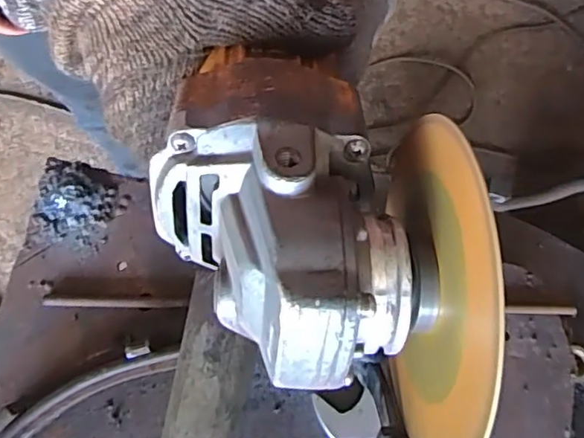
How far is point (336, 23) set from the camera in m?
0.194

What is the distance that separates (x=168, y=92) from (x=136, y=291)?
11.4cm

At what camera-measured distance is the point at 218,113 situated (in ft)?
0.562

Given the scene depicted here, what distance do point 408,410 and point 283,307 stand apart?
76 millimetres

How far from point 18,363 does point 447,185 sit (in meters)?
0.221

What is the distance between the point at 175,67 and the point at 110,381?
147 mm

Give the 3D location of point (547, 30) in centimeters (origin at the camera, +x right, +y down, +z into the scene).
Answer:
(58.3, -43.5, 124.6)

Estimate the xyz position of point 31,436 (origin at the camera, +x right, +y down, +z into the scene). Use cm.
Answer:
(-11.7, 9.5, 26.3)

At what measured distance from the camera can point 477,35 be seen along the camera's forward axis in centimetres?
123.5

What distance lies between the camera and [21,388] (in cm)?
27.1

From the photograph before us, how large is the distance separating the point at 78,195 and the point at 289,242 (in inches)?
6.57

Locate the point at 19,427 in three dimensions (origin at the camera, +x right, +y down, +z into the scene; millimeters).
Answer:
(-118, 88, 254)

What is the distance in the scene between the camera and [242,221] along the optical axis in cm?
16.4

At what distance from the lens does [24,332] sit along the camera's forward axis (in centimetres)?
27.4

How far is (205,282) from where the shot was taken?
9.58 inches

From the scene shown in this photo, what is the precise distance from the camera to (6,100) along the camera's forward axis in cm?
118.5

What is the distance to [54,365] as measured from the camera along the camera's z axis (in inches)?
10.78
